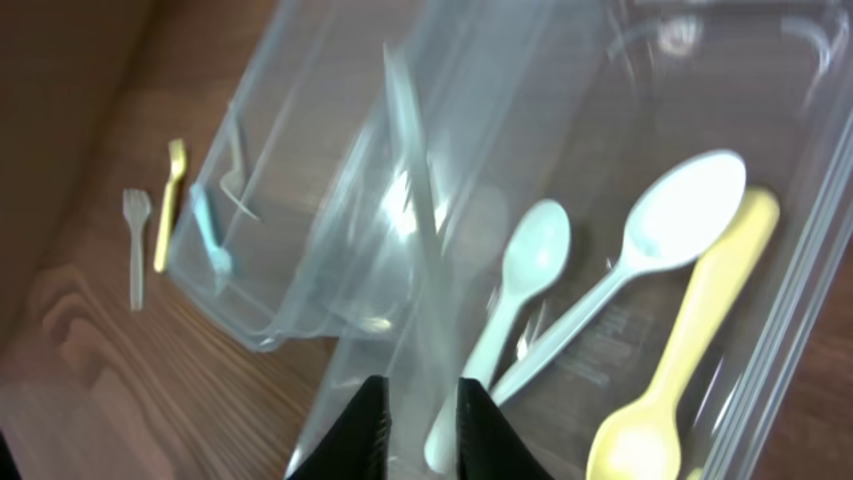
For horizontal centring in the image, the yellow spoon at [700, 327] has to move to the left.
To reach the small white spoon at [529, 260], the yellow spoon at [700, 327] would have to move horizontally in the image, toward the left.
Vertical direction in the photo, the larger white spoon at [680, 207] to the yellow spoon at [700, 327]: down.
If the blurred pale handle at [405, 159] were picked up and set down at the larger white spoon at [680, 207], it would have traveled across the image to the right.
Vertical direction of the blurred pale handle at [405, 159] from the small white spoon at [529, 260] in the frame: up
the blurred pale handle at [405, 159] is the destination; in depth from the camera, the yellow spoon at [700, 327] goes farther
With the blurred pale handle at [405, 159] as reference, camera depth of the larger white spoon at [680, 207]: closer.
